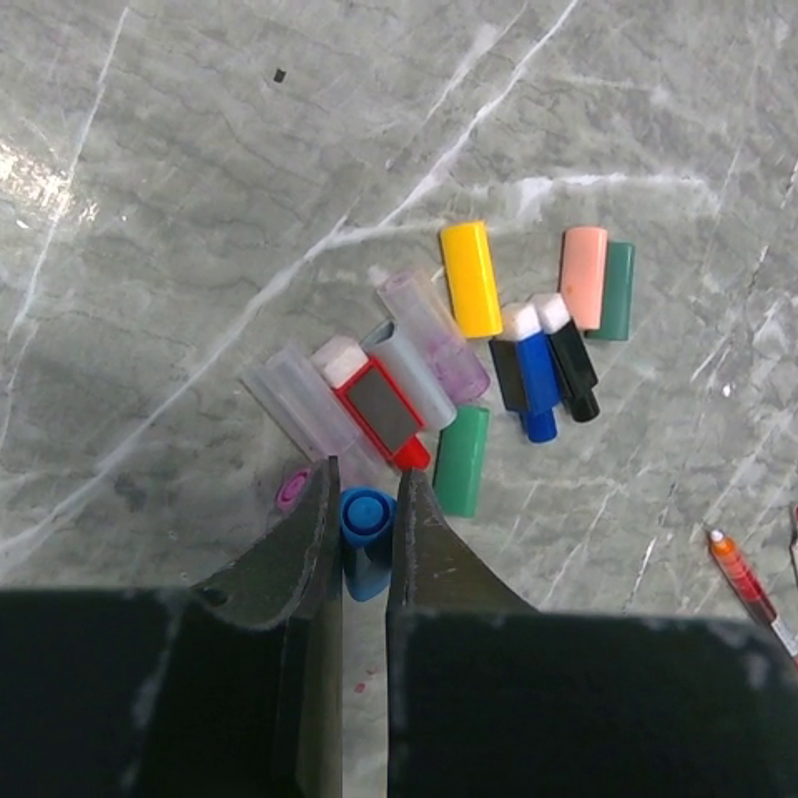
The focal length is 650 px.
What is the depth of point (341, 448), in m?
0.163
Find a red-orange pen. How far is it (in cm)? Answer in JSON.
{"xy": [729, 557], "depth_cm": 25.6}
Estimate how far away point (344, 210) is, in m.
0.161
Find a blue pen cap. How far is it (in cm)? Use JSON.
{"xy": [366, 511], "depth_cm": 12.0}
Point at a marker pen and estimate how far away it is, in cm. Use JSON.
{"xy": [354, 374], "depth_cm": 15.8}
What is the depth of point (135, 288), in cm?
13.8
